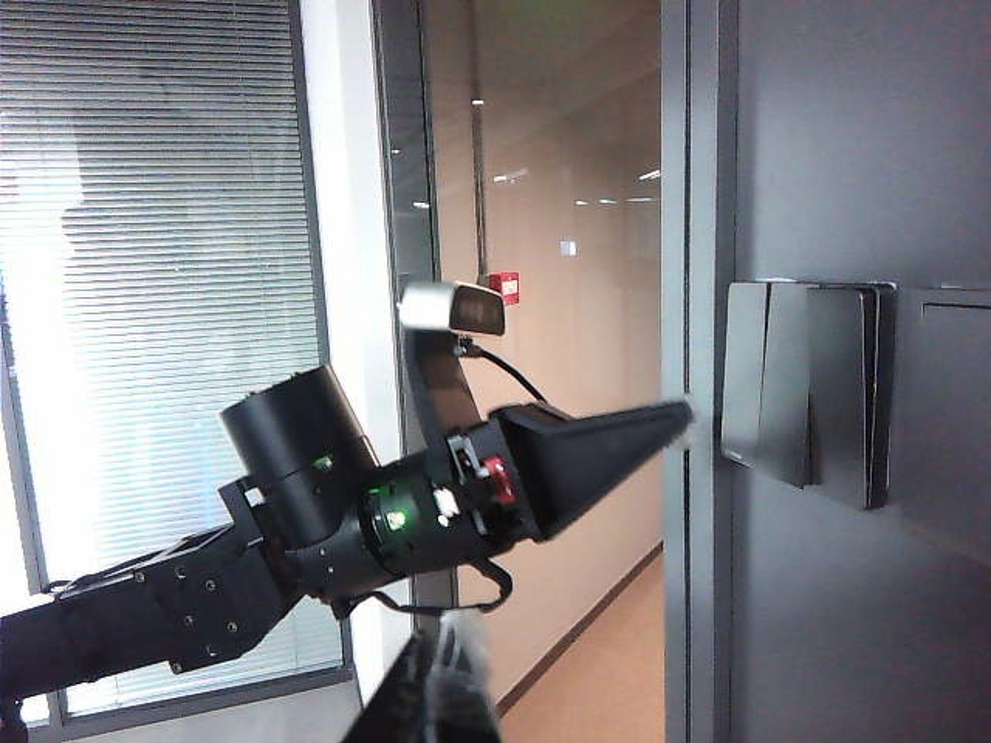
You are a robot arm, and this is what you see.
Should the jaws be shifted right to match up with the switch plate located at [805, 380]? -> yep
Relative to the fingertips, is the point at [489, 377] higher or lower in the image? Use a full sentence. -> In the image, the point at [489, 377] appears higher than the fingertips.
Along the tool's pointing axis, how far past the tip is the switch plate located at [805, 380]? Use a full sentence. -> Only counting the approach direction, the switch plate located at [805, 380] is forward of the fingertip plane by 19.0 centimeters.
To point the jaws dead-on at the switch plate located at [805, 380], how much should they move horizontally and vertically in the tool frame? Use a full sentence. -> The sideways and vertical offset from the gripper's axis to the switch plate located at [805, 380] is 13.1 centimeters right and 7.6 centimeters down.
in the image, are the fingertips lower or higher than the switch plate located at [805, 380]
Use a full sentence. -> In the image, the fingertips appear lower than the switch plate located at [805, 380].
